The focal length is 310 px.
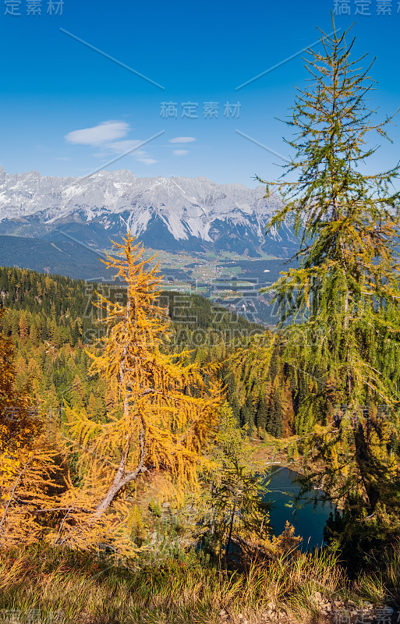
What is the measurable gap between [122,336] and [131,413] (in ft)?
7.07

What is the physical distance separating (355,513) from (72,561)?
235 inches

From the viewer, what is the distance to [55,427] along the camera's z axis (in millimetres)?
49875

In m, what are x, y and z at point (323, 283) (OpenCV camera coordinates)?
(2.49, -0.57, 6.24)

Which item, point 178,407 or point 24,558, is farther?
point 178,407

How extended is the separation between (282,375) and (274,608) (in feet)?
14.1

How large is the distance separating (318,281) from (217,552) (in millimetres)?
17559

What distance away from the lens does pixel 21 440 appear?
10.5m

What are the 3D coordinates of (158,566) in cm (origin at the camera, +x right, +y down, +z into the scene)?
(-92, 568, 690)

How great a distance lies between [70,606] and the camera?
429 centimetres

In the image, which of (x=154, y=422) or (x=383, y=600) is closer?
(x=383, y=600)

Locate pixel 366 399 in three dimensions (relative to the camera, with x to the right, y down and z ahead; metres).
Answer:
(3.38, 1.78, 6.29)

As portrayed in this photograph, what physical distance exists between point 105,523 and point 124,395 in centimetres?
370

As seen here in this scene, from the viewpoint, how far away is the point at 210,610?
4254 mm

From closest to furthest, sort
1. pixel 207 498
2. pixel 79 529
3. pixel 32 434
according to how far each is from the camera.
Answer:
pixel 79 529 < pixel 32 434 < pixel 207 498

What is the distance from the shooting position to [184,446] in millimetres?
9492

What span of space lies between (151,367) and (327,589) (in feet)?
20.3

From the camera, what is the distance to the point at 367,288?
6.45 m

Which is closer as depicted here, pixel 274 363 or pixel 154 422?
pixel 274 363

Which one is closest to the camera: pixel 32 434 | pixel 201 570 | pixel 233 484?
pixel 201 570

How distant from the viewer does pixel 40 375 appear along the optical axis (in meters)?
77.8

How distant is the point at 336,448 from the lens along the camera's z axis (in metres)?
6.65

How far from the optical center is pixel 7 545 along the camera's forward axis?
692cm
